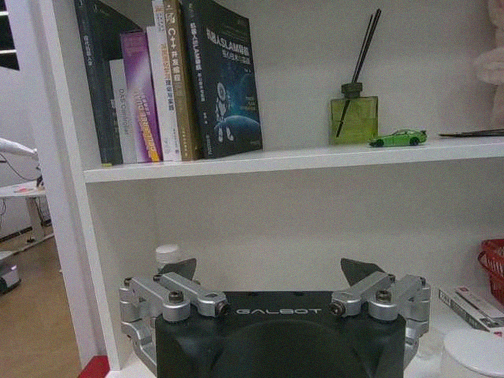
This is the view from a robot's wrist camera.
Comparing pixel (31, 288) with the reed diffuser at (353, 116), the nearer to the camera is the reed diffuser at (353, 116).
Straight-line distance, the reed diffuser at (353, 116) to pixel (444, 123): 20cm.
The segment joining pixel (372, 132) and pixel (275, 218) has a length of 27cm.
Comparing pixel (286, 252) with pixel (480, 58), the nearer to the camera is pixel (480, 58).
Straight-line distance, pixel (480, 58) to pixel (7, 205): 479cm.
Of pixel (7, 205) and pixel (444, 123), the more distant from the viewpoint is pixel (7, 205).
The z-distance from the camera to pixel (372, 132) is 61cm.
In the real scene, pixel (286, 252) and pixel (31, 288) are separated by 269cm, point to point.
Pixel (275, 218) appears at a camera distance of 70cm.
